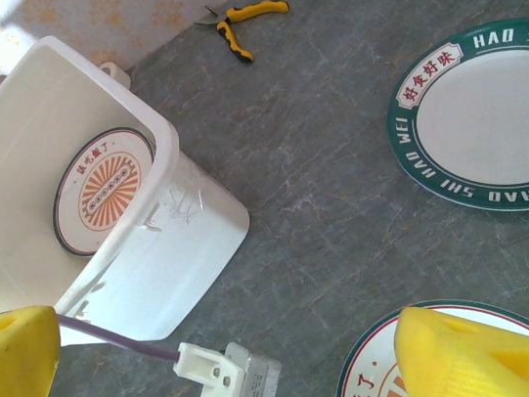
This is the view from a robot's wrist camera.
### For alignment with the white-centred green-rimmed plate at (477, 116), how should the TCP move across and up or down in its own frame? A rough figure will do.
224 millimeters right, then 24 millimeters down

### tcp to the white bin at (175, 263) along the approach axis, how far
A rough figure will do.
206 millimeters

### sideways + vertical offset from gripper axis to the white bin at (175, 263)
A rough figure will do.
46 millimeters left, then 142 millimeters down

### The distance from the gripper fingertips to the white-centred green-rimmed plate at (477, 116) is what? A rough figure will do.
345 millimeters

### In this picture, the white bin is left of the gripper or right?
left

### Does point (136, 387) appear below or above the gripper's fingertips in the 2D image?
below

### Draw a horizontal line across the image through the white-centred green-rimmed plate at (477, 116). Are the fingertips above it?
no

